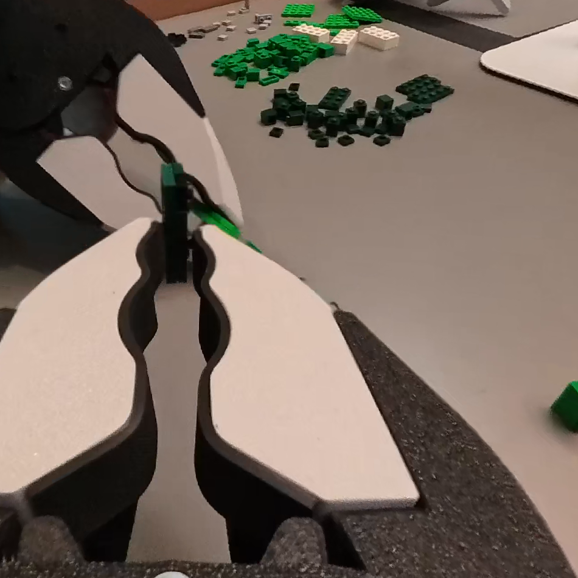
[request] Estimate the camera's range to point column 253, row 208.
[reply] 28.7 centimeters
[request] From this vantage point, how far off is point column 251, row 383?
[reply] 8.1 centimeters
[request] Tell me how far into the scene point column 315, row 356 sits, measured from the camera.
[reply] 8.9 centimeters
